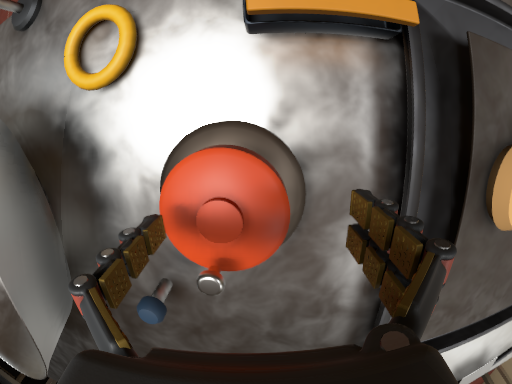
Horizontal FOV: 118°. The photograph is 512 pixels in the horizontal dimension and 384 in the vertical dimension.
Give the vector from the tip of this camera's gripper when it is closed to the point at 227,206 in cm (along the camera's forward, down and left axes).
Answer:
(1.4, -1.1, 2.1)

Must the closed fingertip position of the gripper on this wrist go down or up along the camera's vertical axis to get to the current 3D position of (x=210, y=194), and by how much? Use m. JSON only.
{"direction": "up", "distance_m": 0.020}

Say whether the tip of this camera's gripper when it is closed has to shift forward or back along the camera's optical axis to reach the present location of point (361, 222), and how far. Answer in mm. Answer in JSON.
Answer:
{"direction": "back", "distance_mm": 24}

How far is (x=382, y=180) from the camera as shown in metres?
0.25

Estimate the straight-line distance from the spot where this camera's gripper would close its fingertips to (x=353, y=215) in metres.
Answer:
0.07

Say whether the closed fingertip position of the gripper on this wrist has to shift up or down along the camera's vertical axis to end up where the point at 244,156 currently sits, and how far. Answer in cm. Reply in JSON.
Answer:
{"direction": "up", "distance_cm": 4.8}

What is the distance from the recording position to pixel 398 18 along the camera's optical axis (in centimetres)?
13.8

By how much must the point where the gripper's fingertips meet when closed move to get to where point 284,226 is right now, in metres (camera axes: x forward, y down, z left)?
(0.029, 0.006, -0.023)

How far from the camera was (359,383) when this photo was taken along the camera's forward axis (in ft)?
0.11

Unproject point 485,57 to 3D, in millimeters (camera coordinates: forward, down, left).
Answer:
(158, -146, -249)

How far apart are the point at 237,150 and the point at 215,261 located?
0.10 m

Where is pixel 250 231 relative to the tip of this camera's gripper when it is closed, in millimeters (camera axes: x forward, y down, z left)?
(29, 10, 4)

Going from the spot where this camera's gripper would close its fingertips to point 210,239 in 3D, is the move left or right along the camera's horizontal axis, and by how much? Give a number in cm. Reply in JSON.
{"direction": "left", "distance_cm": 3.6}

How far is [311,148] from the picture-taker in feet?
0.79

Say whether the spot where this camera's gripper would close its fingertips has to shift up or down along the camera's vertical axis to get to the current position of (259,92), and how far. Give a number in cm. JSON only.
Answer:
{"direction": "up", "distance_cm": 11.7}

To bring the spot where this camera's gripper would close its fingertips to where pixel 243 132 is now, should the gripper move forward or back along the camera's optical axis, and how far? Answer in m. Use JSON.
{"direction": "forward", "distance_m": 0.053}

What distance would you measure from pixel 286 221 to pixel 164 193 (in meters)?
0.10

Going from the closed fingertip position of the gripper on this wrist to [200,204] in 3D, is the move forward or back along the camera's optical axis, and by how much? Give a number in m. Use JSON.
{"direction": "forward", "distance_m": 0.024}

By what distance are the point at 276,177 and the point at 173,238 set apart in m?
0.10

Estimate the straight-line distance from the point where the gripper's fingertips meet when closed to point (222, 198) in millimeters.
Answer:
36
